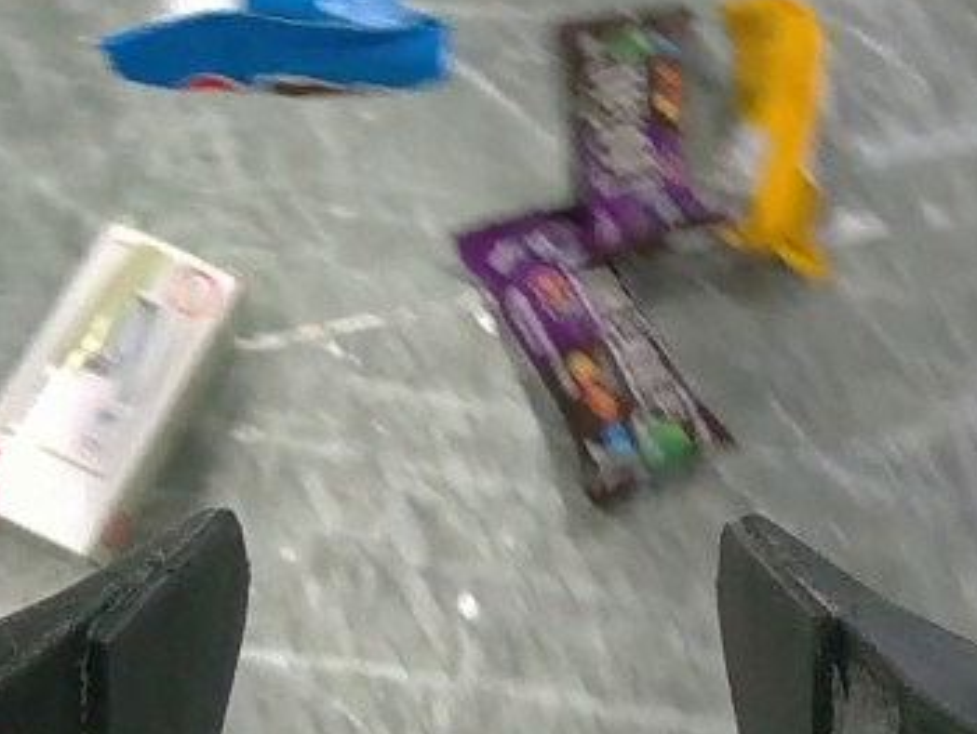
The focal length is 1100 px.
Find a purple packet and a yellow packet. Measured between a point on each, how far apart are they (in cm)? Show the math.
Purple packet: pixel (635, 422), depth ≈ 40.1 cm
Yellow packet: pixel (777, 40), depth ≈ 44.4 cm
Offset across the image ≈ 16.6 cm
Depth offset = 44.4 − 40.1 = 4.3 cm
Total distance = √(offset across the image² + depth offset²) = √(16.6² + 4.3²) = 17.1 cm
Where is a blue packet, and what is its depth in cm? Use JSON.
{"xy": [288, 6], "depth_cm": 20.4}
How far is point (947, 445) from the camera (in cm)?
43.9
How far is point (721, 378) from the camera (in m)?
0.439
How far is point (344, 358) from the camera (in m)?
0.427
